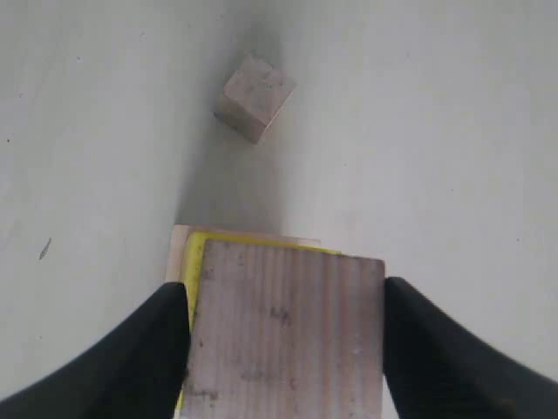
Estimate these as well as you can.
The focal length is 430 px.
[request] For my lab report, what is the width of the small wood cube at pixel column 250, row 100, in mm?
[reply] approximately 39 mm
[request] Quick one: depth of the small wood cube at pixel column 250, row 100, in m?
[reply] approximately 0.290 m
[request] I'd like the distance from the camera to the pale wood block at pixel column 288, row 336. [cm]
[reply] approximately 10.3 cm
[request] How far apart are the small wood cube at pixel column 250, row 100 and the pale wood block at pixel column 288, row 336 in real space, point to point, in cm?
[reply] approximately 21.1 cm
